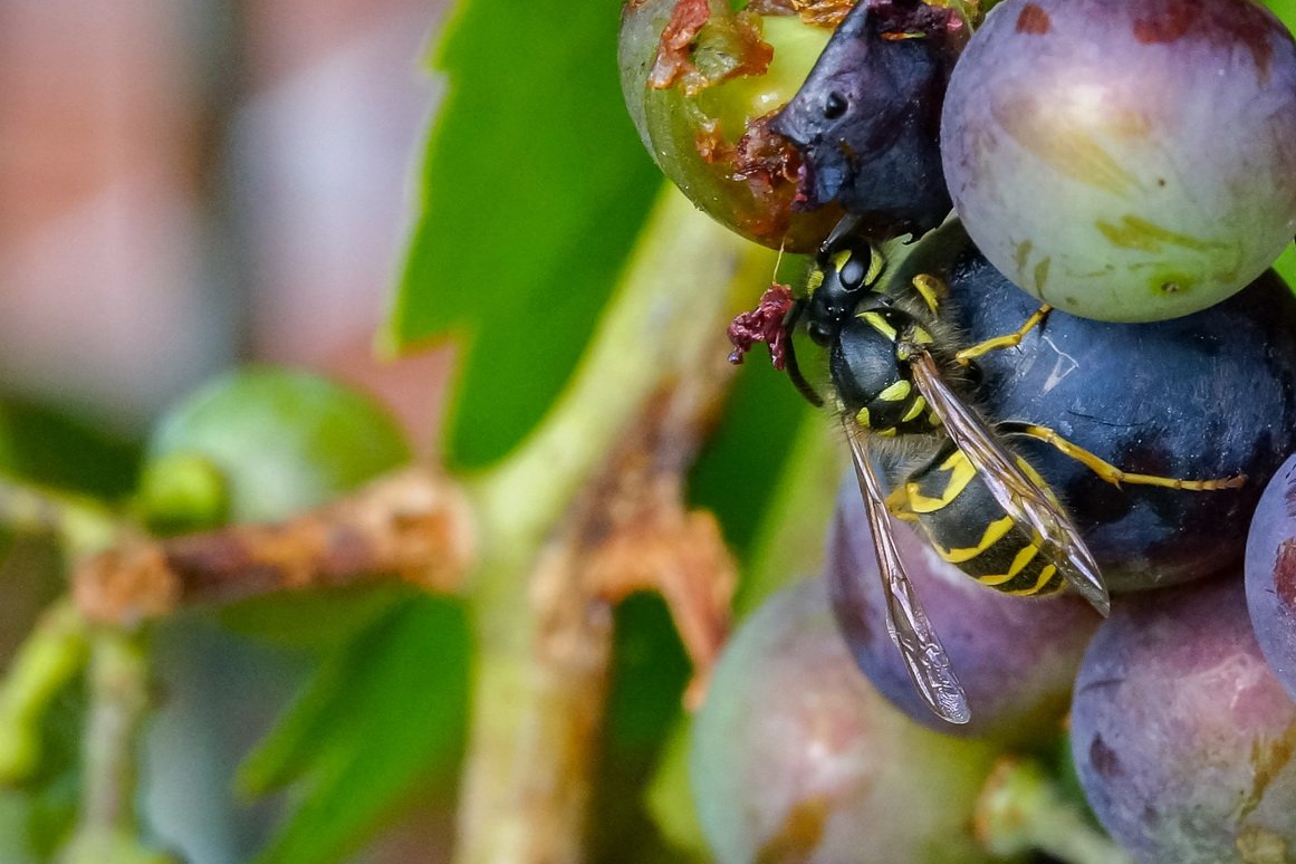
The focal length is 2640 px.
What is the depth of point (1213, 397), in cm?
9.8
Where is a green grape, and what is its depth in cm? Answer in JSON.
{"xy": [719, 98], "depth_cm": 9.2}
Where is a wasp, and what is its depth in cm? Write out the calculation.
Position in the image: (942, 451)
Edge pixels: (831, 241), (1018, 594)
Size in the image = sqrt((1018 - 831)^2 + (594 - 241)^2) = 399 px
Real size: about 1.6 cm
Depth = focal length * real size / size in the image = 2640 * 1.6 / 399 = 10.6 cm
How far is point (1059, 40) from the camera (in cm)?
8.7
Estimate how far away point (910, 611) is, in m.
0.11
